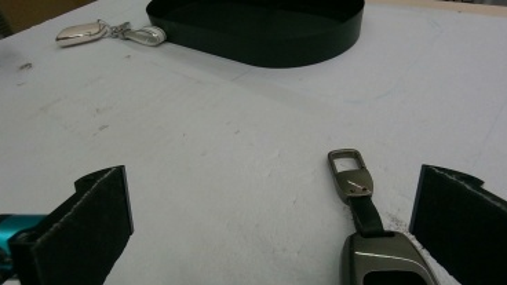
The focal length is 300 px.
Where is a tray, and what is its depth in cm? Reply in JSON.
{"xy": [347, 30], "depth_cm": 28.4}
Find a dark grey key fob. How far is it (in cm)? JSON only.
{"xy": [391, 282], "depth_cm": 12.8}
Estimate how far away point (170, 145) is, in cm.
23.9
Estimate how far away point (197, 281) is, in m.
0.16
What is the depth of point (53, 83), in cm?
35.5
